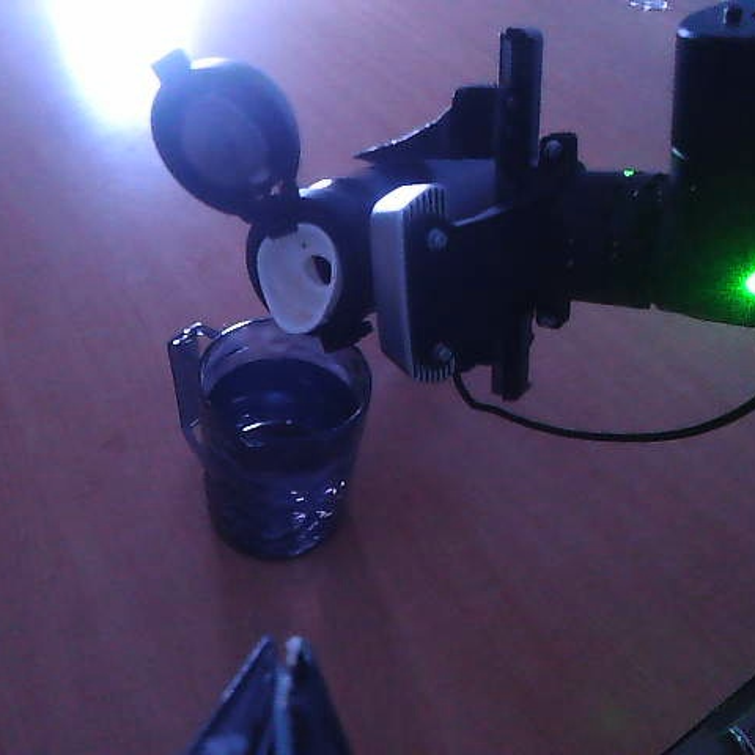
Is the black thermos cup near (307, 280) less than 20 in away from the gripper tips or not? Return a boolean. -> True
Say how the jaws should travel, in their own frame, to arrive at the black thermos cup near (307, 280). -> Left 0.4 in, then down 1.1 in, then forward 8.4 in
